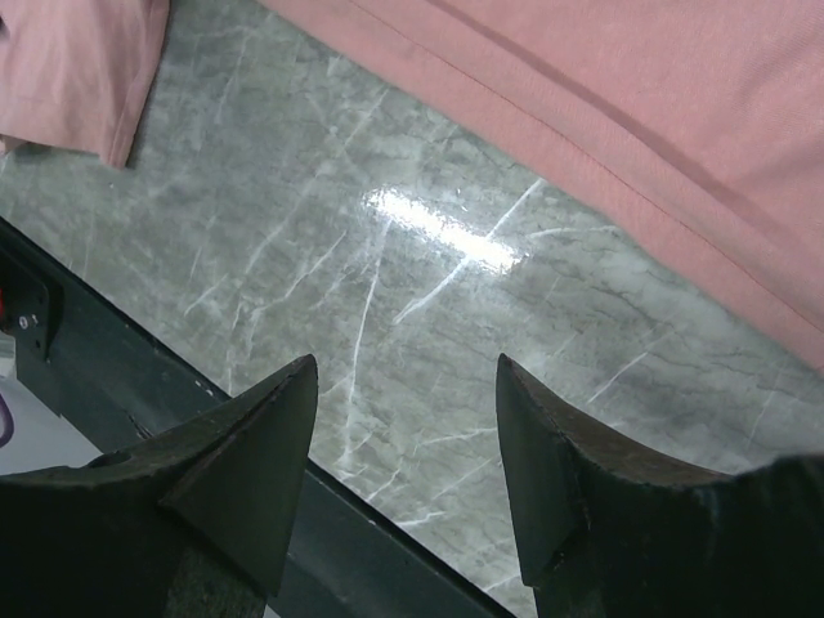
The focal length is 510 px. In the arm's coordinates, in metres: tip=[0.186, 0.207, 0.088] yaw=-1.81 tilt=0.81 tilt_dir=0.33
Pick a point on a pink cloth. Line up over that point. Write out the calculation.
Pink cloth: at (79, 58)
Where the gripper would land: (501, 315)
Offset right in the image ≈ -0.275 m
Offset up in the image ≈ 0.134 m
Image right, in the arm's axes = (cos(yaw), sin(yaw)) = (cos(-1.81), sin(-1.81)) = (-0.237, -0.972)
Image up, in the arm's axes = (-sin(yaw), cos(yaw)) = (0.972, -0.237)
Move = offset right × image right + offset up × image up = -0.275 × (-0.237, -0.972) + 0.134 × (0.972, -0.237) = (0.195, 0.236) m
Goal = tip + move = (0.186, 0.207) + (0.195, 0.236) = (0.381, 0.443) m
Distance to move = √(0.195² + 0.236²) = 0.306 m
Already lined up (within 0.02 m)? 0.306 ≥ 0.02, so no
